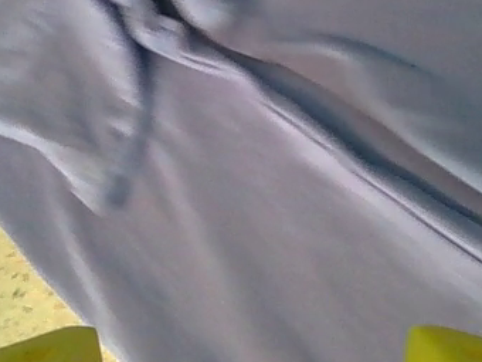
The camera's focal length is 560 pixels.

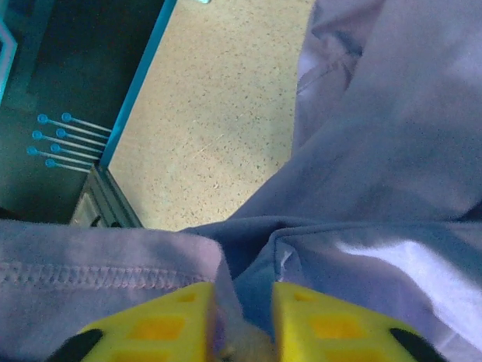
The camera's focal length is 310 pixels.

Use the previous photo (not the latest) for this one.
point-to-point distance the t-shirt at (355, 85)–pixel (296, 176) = 3.7 centimetres
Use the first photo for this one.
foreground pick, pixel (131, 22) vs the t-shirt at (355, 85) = the t-shirt at (355, 85)
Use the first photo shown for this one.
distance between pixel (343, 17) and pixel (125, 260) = 13.1 centimetres
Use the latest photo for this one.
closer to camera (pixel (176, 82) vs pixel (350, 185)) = pixel (350, 185)
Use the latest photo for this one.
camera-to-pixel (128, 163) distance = 57.9 centimetres
